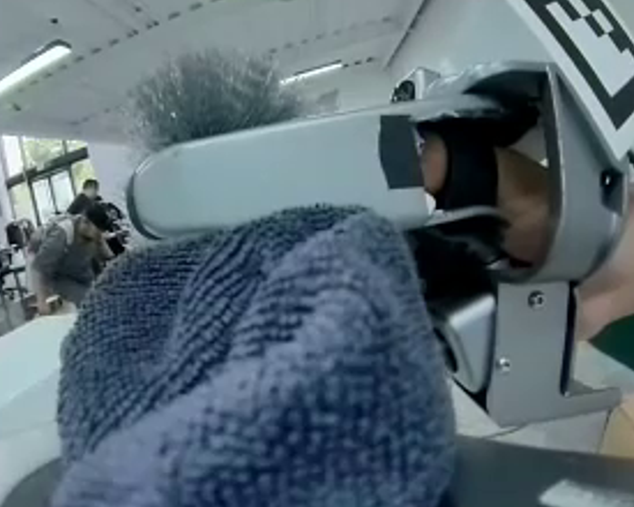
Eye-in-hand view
Give the depth of the toilet brush at (210, 100) relative to the camera.
(A) 0.110 m
(B) 0.202 m

A

Length of the straight line joining the spot at pixel (289, 432) and the cloth at (259, 418) (metres)?

0.005 m

what is distance of the cloth at (259, 418) to the camera
(A) 0.051 m
(B) 0.109 m
(C) 0.075 m
(D) 0.159 m

A

How far does the camera sit from the spot at pixel (192, 201)?
(A) 0.095 m
(B) 0.061 m
(C) 0.039 m
(D) 0.025 m

A

how far apart the spot at pixel (240, 107) and the spot at pixel (192, 120)
(in metres)

0.018 m

How much distance separates the camera from the spot at pixel (192, 120)?
(A) 0.109 m
(B) 0.181 m

A

